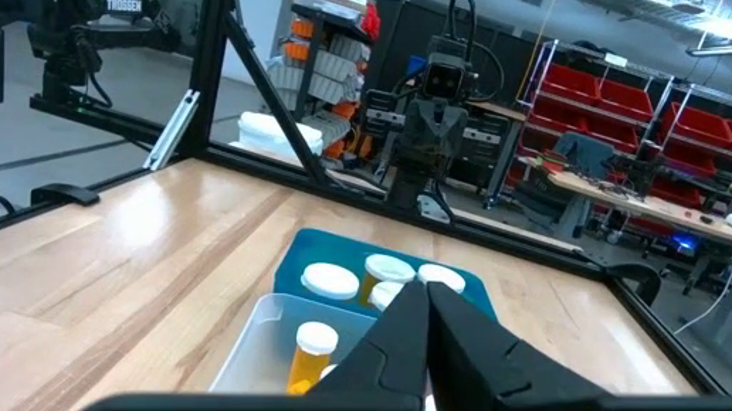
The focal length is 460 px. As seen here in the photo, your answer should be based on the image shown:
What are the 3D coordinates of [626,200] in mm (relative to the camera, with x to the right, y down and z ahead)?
(1396, -26, 2411)

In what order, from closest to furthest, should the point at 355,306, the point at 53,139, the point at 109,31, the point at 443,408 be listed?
the point at 443,408 → the point at 355,306 → the point at 109,31 → the point at 53,139

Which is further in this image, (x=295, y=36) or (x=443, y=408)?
(x=295, y=36)

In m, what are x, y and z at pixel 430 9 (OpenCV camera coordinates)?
(0.619, -1.873, 4.411)

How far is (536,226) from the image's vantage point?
3363 mm

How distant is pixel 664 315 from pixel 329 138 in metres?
2.486

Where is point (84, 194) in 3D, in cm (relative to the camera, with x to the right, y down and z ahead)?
(-31.4, -1.2, 51.7)

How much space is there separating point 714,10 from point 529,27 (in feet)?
5.531

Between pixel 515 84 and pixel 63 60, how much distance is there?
4141 millimetres

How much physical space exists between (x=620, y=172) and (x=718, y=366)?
4.199ft

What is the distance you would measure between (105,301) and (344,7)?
255.2cm

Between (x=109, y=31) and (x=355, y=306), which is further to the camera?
(x=109, y=31)

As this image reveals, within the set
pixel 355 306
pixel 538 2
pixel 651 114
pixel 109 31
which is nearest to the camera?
pixel 355 306

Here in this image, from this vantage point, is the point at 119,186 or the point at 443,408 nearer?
the point at 443,408

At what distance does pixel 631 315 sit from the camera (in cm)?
65.1

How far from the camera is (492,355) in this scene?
6.7 centimetres

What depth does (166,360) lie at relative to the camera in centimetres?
32.5

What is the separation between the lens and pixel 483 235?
758 mm

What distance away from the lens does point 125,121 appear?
2.593ft

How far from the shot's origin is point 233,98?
3.595 metres

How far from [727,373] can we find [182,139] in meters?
3.097

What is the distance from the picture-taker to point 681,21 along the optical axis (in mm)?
4440

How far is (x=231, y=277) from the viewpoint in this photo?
453 mm
